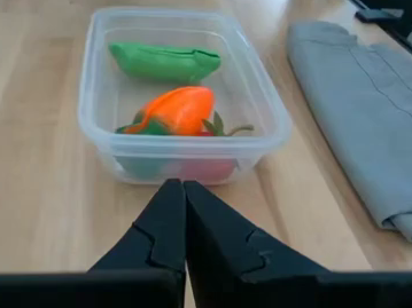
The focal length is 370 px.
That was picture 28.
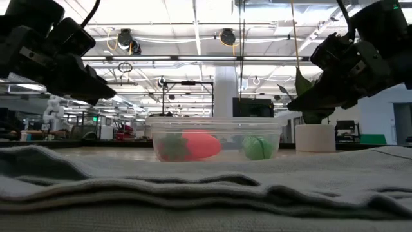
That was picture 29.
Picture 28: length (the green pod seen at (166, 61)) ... 8.6 cm
